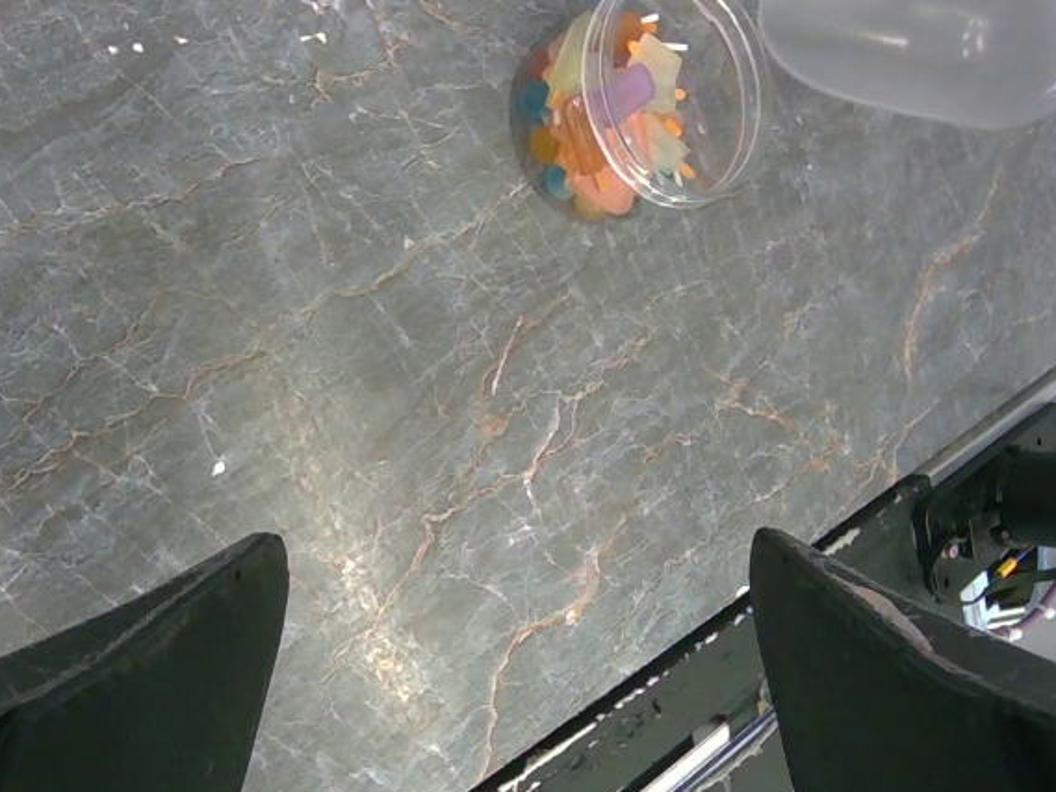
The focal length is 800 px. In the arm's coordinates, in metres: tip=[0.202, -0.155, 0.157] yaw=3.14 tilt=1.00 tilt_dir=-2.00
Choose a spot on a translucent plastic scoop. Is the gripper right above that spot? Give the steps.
Translucent plastic scoop: pixel (973, 63)
Spot straight below the gripper: (282, 498)
Error right in the image ≈ 0.218 m
Error up in the image ≈ 0.155 m
Image right, in the arm's axes = (cos(yaw), sin(yaw)) = (cos(3.14), sin(3.14)) = (-1.000, 0.002)
Image up, in the arm's axes = (-sin(yaw), cos(yaw)) = (-0.002, -1.000)
Move = error right × image right + error up × image up = 0.218 × (-1.000, 0.002) + 0.155 × (-0.002, -1.000) = (-0.218, -0.155) m
Goal = tip + move = (0.202, -0.155) + (-0.218, -0.155) = (-0.016, -0.310) m
Distance to move = √((-0.218)² + (-0.155)²) = 0.267 m
Lined up (within 0.02 m)? 0.267 ≥ 0.02, so no
